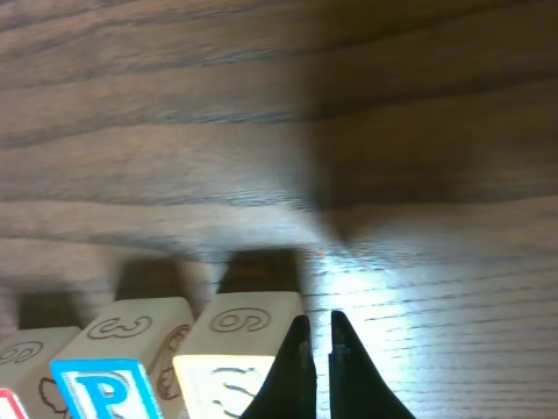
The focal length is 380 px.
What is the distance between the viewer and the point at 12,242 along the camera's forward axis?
0.141 m

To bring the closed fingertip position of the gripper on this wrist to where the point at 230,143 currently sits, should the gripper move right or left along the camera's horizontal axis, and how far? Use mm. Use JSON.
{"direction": "left", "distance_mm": 21}

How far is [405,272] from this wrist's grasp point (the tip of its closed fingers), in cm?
3.8

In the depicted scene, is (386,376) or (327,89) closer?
(327,89)

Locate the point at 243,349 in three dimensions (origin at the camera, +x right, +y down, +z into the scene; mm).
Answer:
(-9, 36, 99)

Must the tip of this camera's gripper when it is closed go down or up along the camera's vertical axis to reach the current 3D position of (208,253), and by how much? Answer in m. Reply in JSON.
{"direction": "up", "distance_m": 0.020}

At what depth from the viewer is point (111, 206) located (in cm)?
12.7

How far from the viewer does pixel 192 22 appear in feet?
0.332

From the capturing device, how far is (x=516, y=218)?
0.323 feet

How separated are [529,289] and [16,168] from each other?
0.165 metres

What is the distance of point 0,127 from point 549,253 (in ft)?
0.557

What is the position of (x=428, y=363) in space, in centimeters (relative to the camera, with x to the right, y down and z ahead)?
(4.9, 5.1, 12.0)

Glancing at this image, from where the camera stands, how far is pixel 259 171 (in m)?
0.111

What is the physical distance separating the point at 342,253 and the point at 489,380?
65mm

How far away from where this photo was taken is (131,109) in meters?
0.114

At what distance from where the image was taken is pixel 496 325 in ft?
0.362

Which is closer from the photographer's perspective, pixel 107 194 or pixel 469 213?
pixel 469 213

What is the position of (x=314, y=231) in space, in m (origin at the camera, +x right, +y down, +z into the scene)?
(0.011, 0.006, 0.113)

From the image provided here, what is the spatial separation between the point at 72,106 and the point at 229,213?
2.23 inches

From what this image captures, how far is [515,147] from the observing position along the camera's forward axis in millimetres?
93

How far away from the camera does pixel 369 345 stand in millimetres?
123

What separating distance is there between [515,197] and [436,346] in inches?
2.09

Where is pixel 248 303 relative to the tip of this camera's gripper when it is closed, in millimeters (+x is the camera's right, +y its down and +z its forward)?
(-17, -5, 25)

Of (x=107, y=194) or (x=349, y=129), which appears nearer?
(x=349, y=129)

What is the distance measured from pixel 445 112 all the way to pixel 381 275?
0.166 feet
